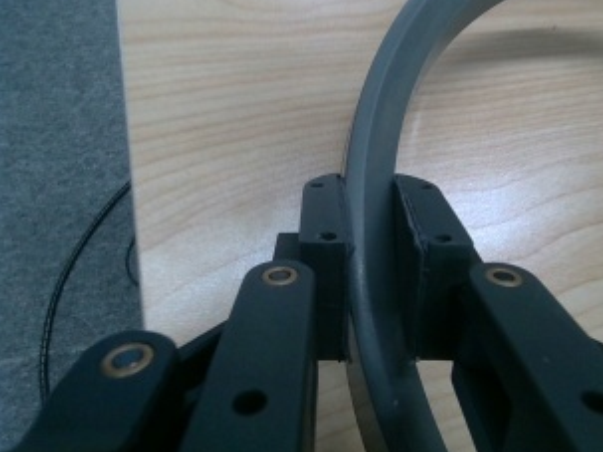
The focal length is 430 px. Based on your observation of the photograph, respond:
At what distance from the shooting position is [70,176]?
2.687ft

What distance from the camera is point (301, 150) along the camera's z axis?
0.154 m

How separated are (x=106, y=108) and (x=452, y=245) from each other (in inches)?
36.14

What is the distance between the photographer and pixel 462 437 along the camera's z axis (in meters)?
0.113

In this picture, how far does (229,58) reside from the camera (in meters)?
0.165

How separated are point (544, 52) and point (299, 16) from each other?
0.352ft

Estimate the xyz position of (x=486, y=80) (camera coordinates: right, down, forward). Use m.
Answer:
(0.076, -0.060, 0.170)

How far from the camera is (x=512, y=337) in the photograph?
0.060 meters

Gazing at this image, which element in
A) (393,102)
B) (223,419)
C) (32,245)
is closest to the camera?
(223,419)

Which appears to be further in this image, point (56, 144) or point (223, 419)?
point (56, 144)

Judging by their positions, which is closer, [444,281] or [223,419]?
[223,419]

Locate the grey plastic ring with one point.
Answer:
(371,186)

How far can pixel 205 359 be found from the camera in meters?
0.076

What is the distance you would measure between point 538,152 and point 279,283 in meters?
0.135

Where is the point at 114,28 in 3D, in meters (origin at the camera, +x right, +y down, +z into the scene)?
(-0.386, -0.411, 0.933)

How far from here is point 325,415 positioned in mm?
125

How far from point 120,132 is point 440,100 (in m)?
0.806

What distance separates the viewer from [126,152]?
0.842 metres
